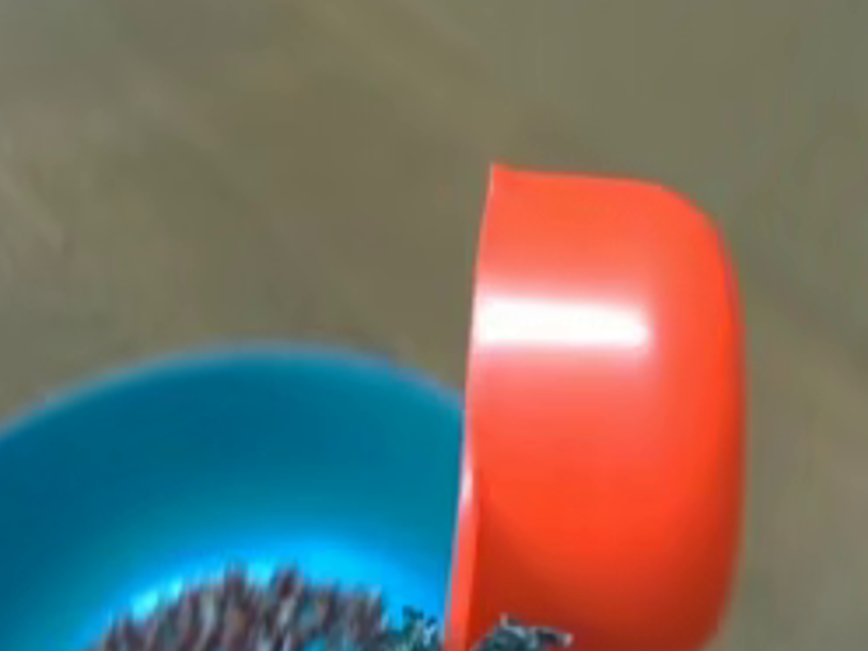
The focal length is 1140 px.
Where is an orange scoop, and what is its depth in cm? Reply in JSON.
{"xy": [600, 530], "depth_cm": 11.2}
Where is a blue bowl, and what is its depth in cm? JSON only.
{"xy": [264, 456], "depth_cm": 32.5}
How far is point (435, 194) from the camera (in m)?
0.58
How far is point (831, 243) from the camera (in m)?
0.47
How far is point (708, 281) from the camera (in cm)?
12.1
